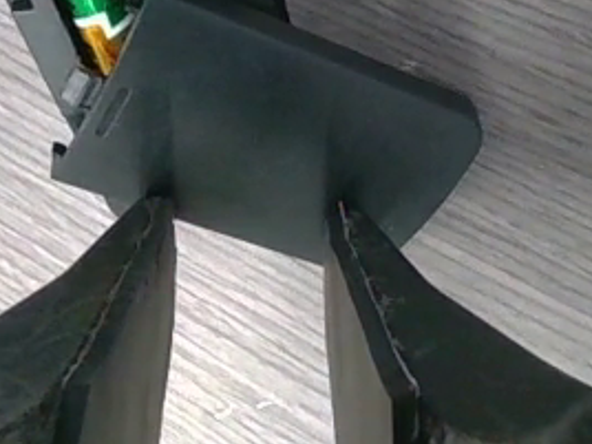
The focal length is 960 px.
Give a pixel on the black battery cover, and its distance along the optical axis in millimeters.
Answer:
[275,129], 139 millimeters

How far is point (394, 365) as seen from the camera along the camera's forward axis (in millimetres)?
86

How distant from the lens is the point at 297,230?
15.2 cm

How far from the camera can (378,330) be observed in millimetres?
96

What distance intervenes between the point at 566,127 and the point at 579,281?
0.03 metres

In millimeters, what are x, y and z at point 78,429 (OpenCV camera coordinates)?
(-17, 16, 74)

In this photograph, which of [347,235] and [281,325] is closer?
[347,235]

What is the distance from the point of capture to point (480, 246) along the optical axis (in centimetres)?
15.6

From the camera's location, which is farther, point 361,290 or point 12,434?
point 361,290

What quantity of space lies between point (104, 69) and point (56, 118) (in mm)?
59

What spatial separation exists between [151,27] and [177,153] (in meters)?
0.02

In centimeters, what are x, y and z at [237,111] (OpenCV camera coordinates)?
(-0.9, -1.6, 13.7)

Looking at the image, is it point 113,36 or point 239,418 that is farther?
point 239,418

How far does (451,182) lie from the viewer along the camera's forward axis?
14.5 centimetres

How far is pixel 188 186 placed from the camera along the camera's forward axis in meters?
0.15

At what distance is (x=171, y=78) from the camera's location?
13.3cm

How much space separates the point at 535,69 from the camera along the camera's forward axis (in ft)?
0.46

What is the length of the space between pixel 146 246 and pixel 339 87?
0.04m
